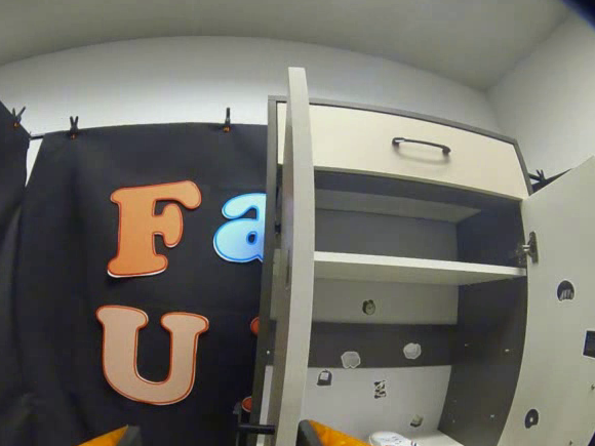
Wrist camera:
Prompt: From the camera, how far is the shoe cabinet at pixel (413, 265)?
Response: 50.0 centimetres.

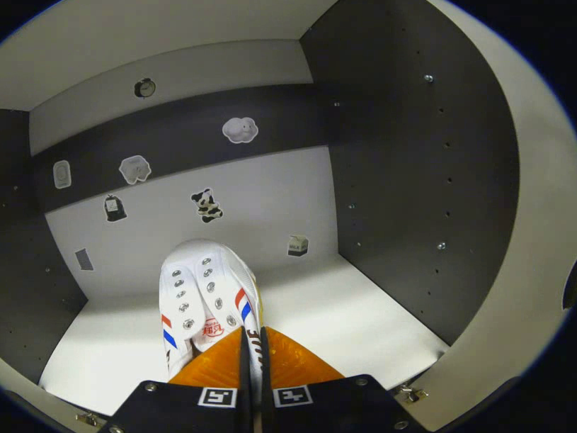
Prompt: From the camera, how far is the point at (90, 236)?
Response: 25.2 centimetres.

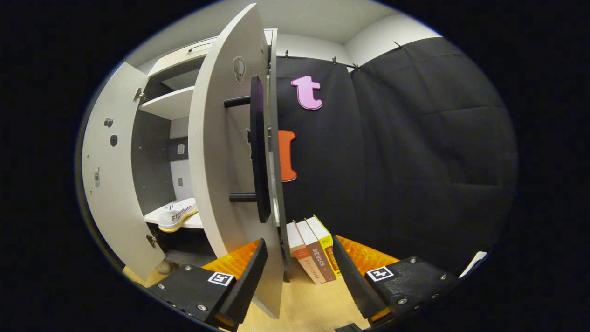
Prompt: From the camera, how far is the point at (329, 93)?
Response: 79.7 centimetres.

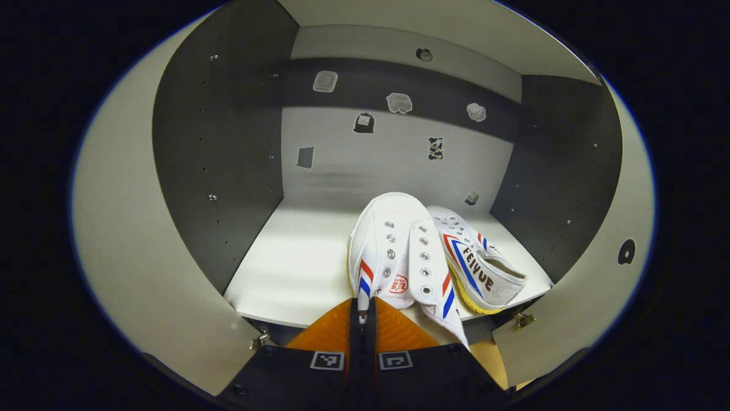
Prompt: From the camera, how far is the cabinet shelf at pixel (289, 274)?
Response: 21.0 centimetres.

